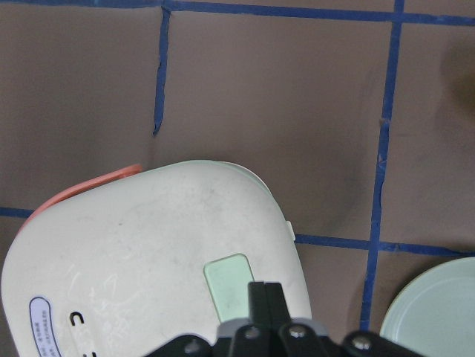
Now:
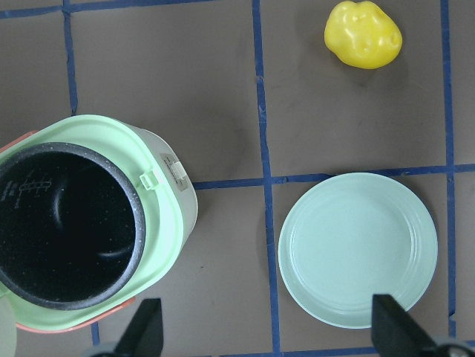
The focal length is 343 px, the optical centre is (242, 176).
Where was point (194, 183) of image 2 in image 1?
hidden
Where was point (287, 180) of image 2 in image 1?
[399, 248]
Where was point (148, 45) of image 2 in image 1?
[257, 63]
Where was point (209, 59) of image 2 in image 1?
[328, 90]
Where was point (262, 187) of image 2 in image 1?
[366, 251]
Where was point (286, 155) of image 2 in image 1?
[402, 219]
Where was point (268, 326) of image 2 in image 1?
out of view
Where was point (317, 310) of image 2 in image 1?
out of view
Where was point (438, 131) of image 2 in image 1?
out of view
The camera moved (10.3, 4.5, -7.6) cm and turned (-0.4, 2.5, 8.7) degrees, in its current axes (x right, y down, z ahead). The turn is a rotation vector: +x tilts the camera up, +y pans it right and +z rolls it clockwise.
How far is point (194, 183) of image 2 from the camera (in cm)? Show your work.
Match in image 1: hidden, so can't triangulate
Depth by eye ≈ 45.6 cm
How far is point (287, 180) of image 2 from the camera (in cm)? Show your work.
Match in image 1: (399, 248)
Lens distortion: small
Corrected for the turn = (399, 248) rotated by (0.4, -2.5, -8.7) degrees = (390, 221)
Disparity in x = 390 - 287 = 103 px
Pixels from centre = 390 - 242 = 148 px
Depth = (focal length · move right - pixels from centre · move ahead) / disparity = (343 · 10.3 - 148 · (-7.6)) / 103 = (3532.9 - (-1124.8)) / 103 = 4657.7 / 103 = 45.2 cm
